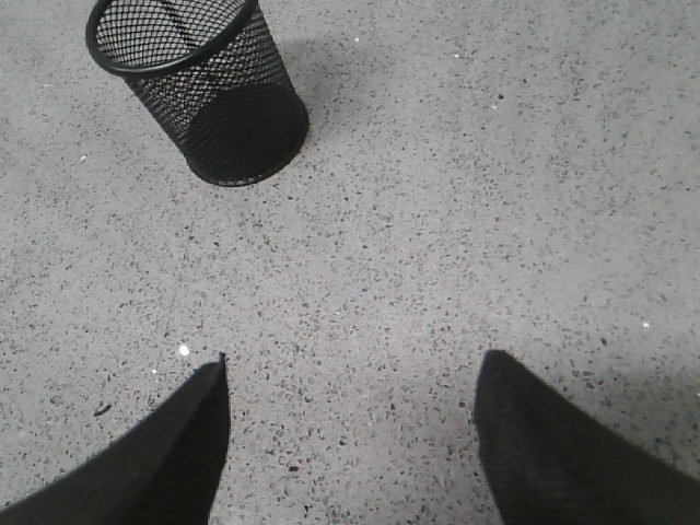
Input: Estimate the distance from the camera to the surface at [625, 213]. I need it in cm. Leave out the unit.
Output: 25.8
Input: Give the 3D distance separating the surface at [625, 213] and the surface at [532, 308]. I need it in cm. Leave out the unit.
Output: 6.6
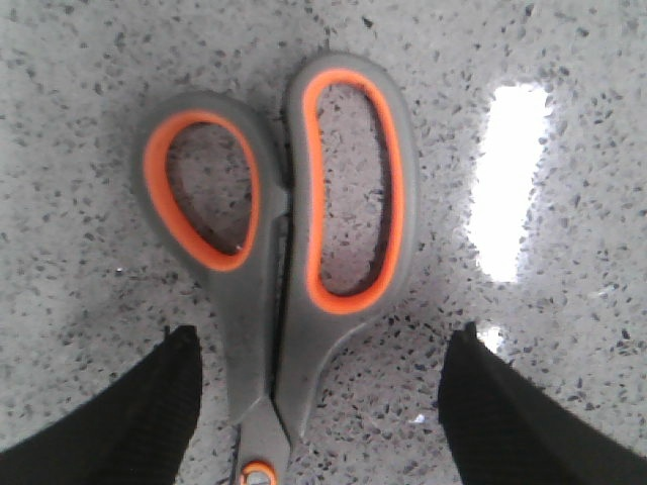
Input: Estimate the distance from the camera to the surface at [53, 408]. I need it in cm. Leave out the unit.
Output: 15.7
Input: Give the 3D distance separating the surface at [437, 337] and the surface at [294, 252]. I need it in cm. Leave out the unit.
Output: 4.9
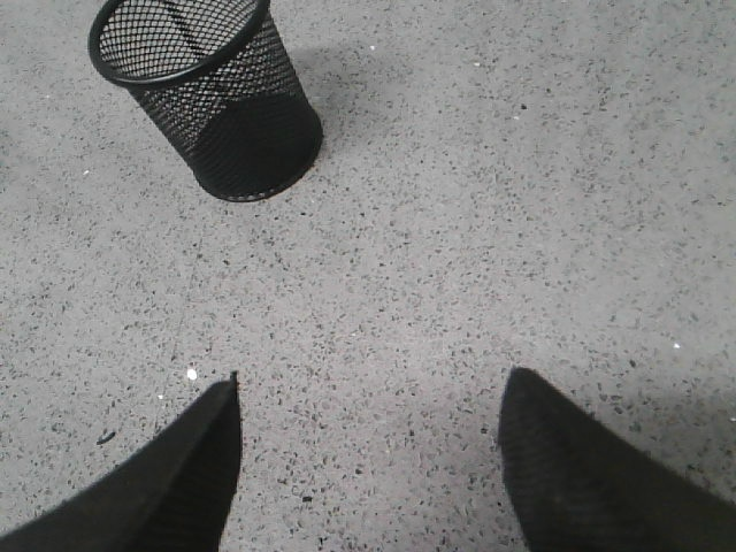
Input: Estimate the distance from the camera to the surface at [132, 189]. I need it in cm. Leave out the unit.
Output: 34.8
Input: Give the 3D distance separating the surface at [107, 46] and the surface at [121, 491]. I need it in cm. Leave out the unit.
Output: 25.1
